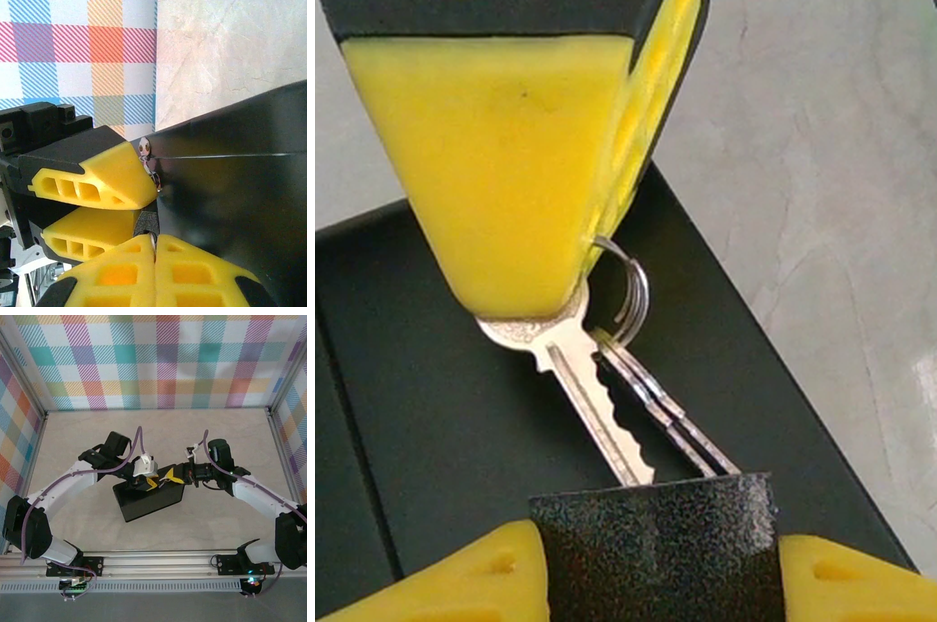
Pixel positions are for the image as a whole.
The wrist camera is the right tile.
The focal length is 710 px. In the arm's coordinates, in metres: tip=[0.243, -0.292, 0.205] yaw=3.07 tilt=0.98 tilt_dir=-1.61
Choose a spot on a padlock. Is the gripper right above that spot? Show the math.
Padlock: pixel (662, 584)
Going straight down, the gripper lands at: (671, 574)
Offset right in the picture ≈ -0.001 m
Offset up in the picture ≈ -0.002 m
Picture right, in the arm's axes = (cos(yaw), sin(yaw)) = (cos(3.07), sin(3.07)) = (-0.997, 0.072)
Picture up, in the arm's axes = (-sin(yaw), cos(yaw)) = (-0.072, -0.997)
Move = offset right * picture right + offset up * picture up = -0.001 * (-0.997, 0.072) + (-0.002) * (-0.072, -0.997) = (0.001, 0.002) m
New position = tip + move = (0.243, -0.292) + (0.001, 0.002) = (0.244, -0.290) m
Length of the move = sqrt(0.001^2 + 0.002^2) = 0.002 m
Lined up (within 0.02 m)? 0.002 < 0.02, so yes
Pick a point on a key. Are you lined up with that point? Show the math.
Key: pixel (588, 394)
Going straight down, the gripper lands at: (671, 574)
Offset right in the picture ≈ -0.011 m
Offset up in the picture ≈ 0.023 m
Picture right, in the arm's axes = (cos(yaw), sin(yaw)) = (cos(3.07), sin(3.07)) = (-0.997, 0.072)
Picture up, in the arm's axes = (-sin(yaw), cos(yaw)) = (-0.072, -0.997)
Move = offset right * picture right + offset up * picture up = -0.011 * (-0.997, 0.072) + 0.023 * (-0.072, -0.997) = (0.009, -0.024) m
New position = tip + move = (0.243, -0.292) + (0.009, -0.024) = (0.252, -0.316) m
Length of the move = sqrt(0.009^2 + (-0.024)^2) = 0.026 m
Lined up (within 0.02 m)? 0.026 >= 0.02, so no
